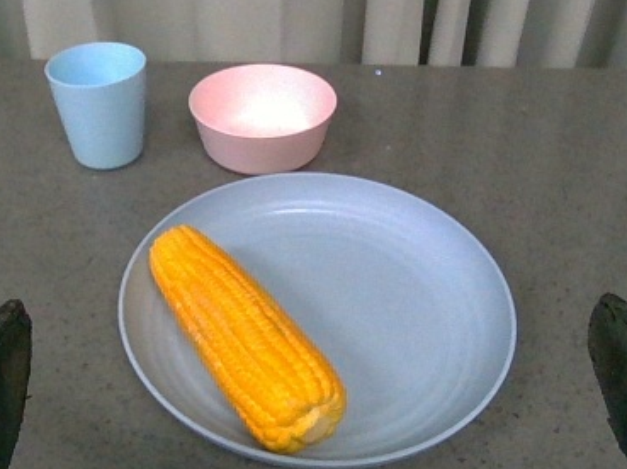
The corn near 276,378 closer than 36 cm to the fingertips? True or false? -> True
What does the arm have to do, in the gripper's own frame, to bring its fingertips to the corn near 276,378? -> Right 0.3 cm, down 17.7 cm and forward 14.9 cm
